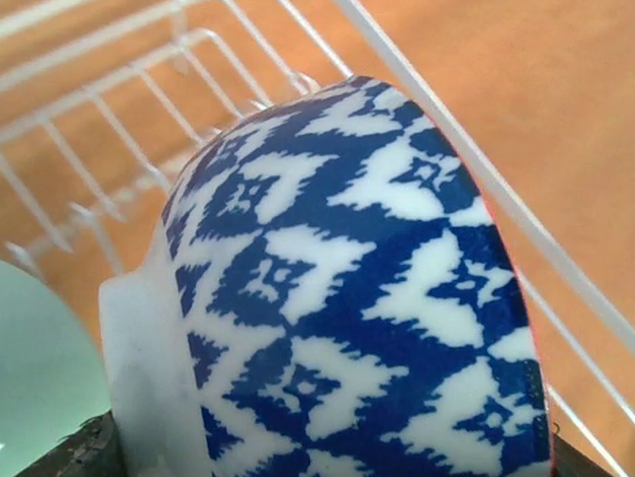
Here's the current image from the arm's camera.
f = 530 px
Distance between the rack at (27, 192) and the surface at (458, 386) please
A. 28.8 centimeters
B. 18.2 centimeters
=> A. 28.8 centimeters
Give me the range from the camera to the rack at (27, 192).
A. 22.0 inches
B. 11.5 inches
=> B. 11.5 inches
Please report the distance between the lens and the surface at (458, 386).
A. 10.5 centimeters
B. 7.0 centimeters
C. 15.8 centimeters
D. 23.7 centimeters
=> B. 7.0 centimeters
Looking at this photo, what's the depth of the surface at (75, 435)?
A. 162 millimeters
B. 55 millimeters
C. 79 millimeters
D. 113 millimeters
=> C. 79 millimeters
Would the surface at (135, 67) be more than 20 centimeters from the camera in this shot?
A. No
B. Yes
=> B. Yes
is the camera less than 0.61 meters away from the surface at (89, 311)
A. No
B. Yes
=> B. Yes
